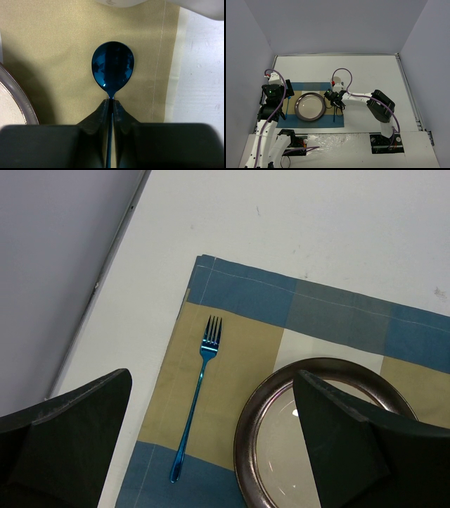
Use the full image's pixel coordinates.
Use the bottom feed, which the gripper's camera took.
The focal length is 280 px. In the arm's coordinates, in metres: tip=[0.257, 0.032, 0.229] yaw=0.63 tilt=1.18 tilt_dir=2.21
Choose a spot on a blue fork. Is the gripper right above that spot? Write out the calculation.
Blue fork: pixel (208, 342)
Going straight down, the gripper lands at: (218, 405)
Offset right in the picture ≈ -0.013 m
Offset up in the picture ≈ 0.082 m
Picture right, in the arm's axes = (cos(yaw), sin(yaw)) = (cos(0.63), sin(0.63)) = (0.808, 0.589)
Picture up, in the arm's axes = (-sin(yaw), cos(yaw)) = (-0.589, 0.808)
Move = offset right × picture right + offset up × picture up = -0.013 × (0.808, 0.589) + 0.082 × (-0.589, 0.808) = (-0.059, 0.059) m
New position = tip + move = (0.257, 0.032) + (-0.059, 0.059) = (0.198, 0.091) m
Distance to move = √((-0.059)² + 0.059²) = 0.083 m
Lined up (within 0.02 m)? 0.083 ≥ 0.02, so no
